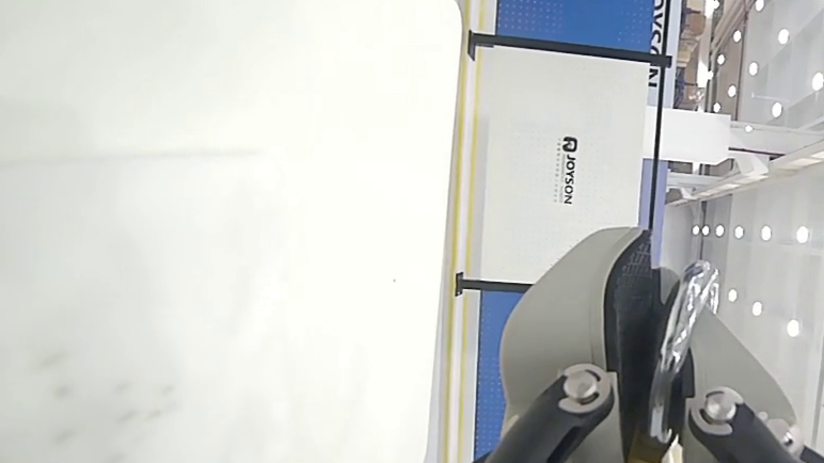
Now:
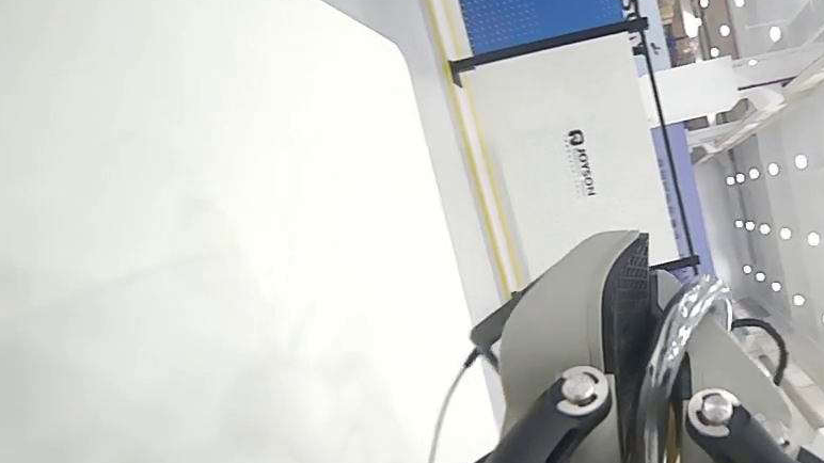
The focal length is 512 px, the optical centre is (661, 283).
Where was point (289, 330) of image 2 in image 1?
[292, 253]
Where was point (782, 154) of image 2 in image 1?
[751, 221]
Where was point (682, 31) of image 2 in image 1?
[693, 78]
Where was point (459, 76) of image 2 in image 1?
[475, 48]
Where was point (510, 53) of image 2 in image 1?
[531, 45]
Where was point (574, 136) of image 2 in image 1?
[569, 142]
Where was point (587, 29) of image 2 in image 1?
[611, 48]
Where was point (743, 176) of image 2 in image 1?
[709, 230]
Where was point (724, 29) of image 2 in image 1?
[731, 89]
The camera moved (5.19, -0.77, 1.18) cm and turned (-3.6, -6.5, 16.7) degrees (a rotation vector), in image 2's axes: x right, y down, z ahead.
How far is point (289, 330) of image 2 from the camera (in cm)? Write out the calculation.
In image 1: (292, 253)
Lens distortion: too large to triangulate
Depth ≈ 33.8 cm
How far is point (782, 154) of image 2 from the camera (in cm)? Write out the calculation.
In image 1: (751, 221)
Lens distortion: small
Without the rotation = (751, 221) rotated by (3.6, 6.5, -16.7) degrees = (785, 154)
Parallax in x = 785 - 782 = 3 px, too small to triangulate
Depth ≈ 703.6 cm
